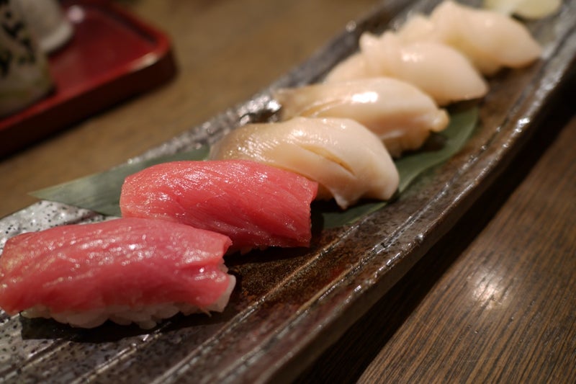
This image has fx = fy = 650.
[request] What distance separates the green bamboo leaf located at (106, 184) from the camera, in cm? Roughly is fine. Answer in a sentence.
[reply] The green bamboo leaf located at (106, 184) sits 25 cm from the camera.
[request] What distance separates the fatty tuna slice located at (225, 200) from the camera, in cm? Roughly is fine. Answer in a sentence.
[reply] The fatty tuna slice located at (225, 200) sits 22 cm from the camera.
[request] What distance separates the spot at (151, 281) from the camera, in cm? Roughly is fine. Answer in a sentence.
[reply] The spot at (151, 281) sits 20 cm from the camera.
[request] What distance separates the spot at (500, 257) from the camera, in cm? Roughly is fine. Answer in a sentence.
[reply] The spot at (500, 257) sits 23 cm from the camera.
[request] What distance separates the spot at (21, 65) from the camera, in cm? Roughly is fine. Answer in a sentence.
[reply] The spot at (21, 65) sits 33 cm from the camera.
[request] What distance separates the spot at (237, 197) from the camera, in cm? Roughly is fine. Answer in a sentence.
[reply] The spot at (237, 197) sits 22 cm from the camera.
